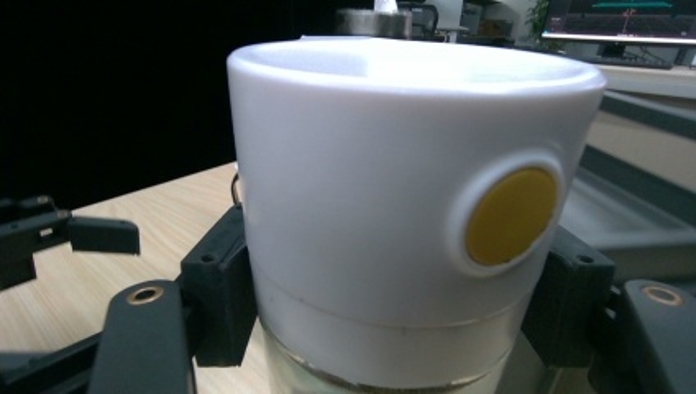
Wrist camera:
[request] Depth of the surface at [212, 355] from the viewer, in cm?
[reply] 7.4 centimetres.
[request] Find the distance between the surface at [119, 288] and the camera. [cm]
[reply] 30.4 centimetres.
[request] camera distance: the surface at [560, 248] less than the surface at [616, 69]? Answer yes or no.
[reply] Yes.
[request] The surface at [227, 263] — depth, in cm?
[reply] 6.8 centimetres.
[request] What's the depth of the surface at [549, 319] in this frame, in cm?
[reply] 7.3 centimetres.
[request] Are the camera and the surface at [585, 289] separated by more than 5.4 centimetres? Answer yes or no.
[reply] Yes.
